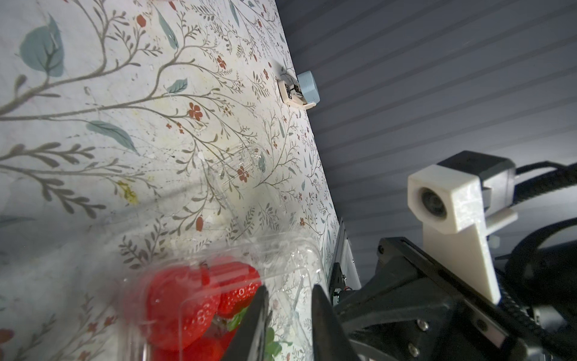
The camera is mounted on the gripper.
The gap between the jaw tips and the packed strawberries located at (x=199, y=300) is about five centimetres.
